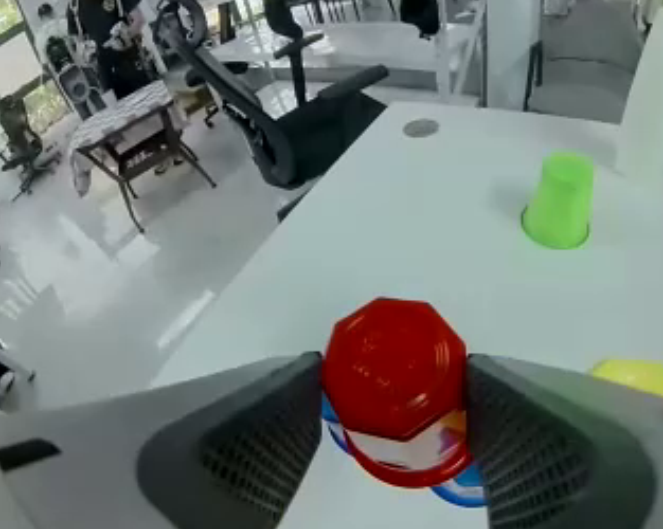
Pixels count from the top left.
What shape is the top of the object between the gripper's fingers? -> Its top is roughly octagonal.
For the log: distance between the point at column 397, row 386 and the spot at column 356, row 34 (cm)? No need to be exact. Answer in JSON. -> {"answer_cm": 187}
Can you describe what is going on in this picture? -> A gripper is around a red object above a white table, with a green cup standing upside down further back. Behind the table is a bright room with a shiny floor, office chairs and a small table with a patterned cloth.
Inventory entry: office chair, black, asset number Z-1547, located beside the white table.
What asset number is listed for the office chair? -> The asset number listed for the office chair is Z-1547.
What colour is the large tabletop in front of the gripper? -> The tabletop is white.
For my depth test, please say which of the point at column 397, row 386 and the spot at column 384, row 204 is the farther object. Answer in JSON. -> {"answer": "spot at column 384, row 204"}
